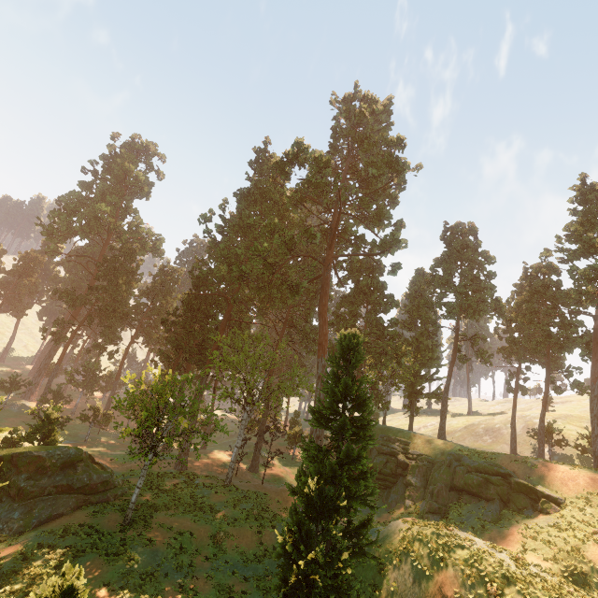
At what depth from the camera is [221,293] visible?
40.4 meters

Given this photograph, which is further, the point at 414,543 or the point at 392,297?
the point at 392,297

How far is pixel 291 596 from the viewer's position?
1277cm

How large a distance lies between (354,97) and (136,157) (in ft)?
151

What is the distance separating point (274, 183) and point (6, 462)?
3611 centimetres

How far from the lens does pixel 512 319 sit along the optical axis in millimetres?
36469

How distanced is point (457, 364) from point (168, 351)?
6935cm

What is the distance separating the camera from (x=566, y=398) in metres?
63.8

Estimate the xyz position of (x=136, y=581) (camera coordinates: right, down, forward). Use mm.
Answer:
(-8569, 14940, 15805)

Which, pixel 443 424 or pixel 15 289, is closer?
pixel 443 424

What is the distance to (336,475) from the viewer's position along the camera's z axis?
584 inches

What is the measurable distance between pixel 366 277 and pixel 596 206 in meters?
25.1

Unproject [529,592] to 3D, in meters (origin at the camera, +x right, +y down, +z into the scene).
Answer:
(10.61, 13.54, 13.77)

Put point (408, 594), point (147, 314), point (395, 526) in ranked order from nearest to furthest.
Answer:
point (408, 594), point (395, 526), point (147, 314)

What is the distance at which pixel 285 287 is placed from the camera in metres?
34.8

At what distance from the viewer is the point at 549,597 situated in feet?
44.9

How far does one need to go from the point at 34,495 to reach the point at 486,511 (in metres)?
33.2

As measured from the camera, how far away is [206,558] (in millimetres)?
19297

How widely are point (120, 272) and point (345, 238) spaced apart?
3933 centimetres

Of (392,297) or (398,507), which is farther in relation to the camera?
(392,297)

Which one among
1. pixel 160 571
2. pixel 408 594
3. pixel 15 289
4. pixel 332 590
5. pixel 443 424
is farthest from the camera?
pixel 15 289

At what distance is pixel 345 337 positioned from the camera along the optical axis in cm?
1778

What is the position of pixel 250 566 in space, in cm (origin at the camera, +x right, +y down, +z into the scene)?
(-314, 1747, 1952)
